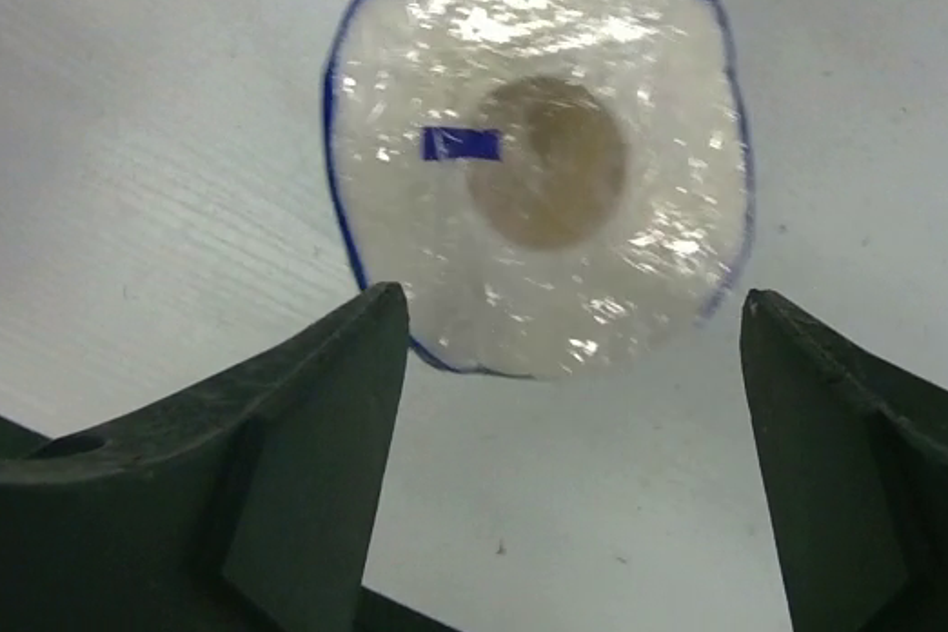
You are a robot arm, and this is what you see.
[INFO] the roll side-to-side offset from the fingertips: 0.007 m left
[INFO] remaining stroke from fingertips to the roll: 0.041 m
